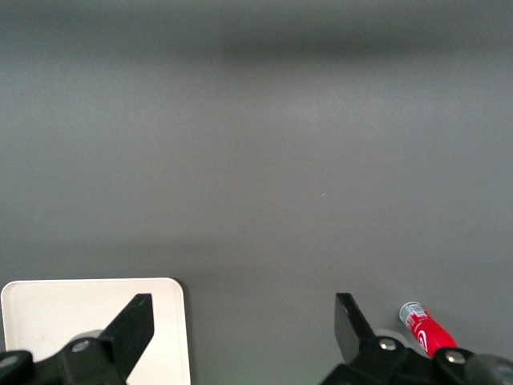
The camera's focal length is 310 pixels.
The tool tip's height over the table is 44.5 centimetres.
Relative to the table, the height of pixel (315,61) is 0.0 centimetres.
